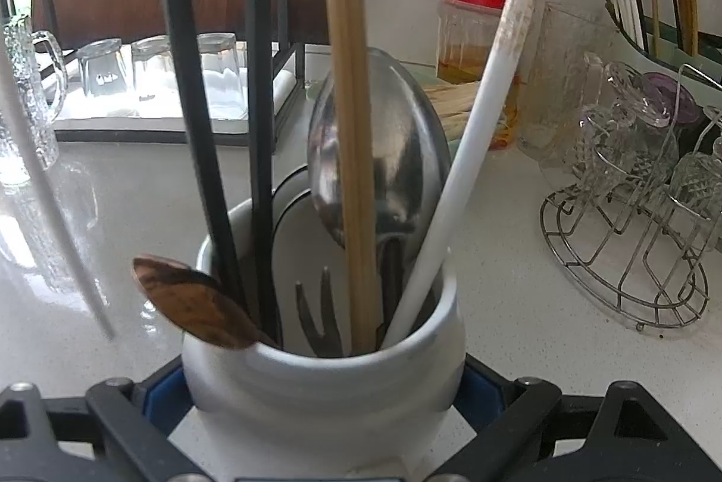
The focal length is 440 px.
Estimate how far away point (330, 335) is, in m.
0.101
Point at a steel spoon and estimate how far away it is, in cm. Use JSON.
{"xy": [397, 153], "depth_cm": 9.3}
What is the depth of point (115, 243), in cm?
29.5
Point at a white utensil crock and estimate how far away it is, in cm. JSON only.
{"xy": [325, 379], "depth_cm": 8.1}
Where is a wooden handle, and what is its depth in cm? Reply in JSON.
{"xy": [349, 123], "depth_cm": 7.5}
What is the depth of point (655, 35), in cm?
30.8
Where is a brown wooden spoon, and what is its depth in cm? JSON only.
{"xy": [194, 302], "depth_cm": 8.0}
